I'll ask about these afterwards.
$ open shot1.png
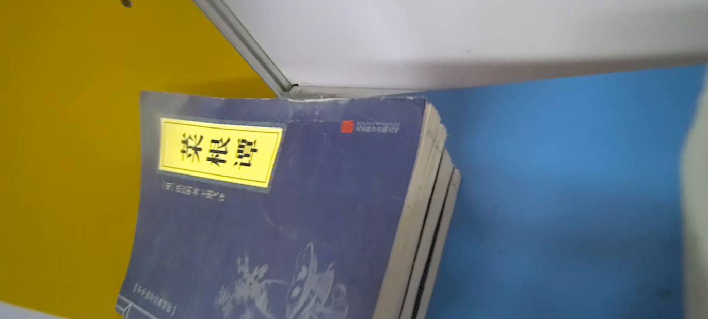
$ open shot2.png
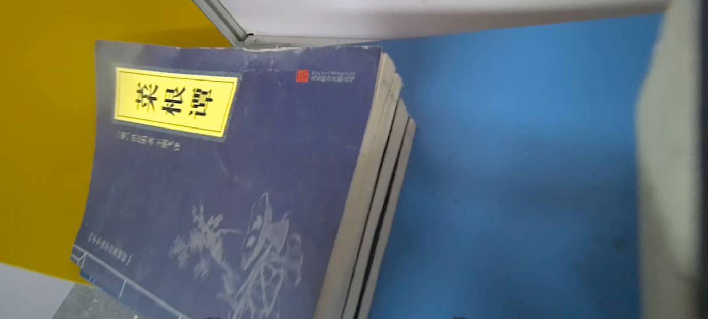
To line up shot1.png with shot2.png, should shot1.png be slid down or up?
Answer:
up
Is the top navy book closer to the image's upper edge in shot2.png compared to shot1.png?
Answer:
yes
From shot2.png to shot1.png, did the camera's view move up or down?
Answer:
up
